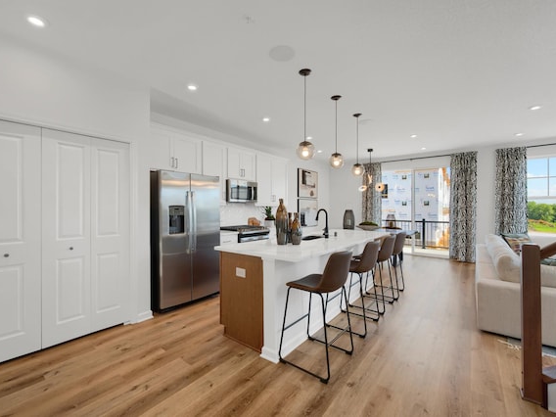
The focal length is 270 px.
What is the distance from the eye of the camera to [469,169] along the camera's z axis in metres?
6.42

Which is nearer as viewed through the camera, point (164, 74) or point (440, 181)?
point (164, 74)

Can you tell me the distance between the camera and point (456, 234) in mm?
6543

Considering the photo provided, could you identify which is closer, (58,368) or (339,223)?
(58,368)

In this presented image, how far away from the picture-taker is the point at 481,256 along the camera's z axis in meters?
4.21

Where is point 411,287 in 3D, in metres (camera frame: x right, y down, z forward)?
(2.13, 1.26, 4.45)

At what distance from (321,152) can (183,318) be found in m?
5.03

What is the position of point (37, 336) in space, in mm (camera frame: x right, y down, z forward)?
(-2146, 1139, 2365)

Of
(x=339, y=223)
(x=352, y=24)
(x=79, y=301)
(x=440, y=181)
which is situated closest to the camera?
(x=352, y=24)

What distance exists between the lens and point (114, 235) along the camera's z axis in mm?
2895

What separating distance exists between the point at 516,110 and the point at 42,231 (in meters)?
5.95

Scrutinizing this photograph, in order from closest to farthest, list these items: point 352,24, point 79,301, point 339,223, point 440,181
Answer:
point 352,24 < point 79,301 < point 440,181 < point 339,223

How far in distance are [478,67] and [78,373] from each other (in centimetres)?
447

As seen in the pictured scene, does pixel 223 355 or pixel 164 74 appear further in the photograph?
pixel 164 74

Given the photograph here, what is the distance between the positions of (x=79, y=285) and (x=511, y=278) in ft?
14.3

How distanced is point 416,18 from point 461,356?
2.75m

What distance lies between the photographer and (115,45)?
91.2 inches

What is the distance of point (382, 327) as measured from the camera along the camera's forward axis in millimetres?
2969

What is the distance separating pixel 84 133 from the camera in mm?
2634

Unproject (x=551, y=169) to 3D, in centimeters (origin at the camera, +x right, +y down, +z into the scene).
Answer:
(563, -80, 582)

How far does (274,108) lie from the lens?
386 cm

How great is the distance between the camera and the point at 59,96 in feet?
8.15

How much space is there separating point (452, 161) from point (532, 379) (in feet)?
19.1
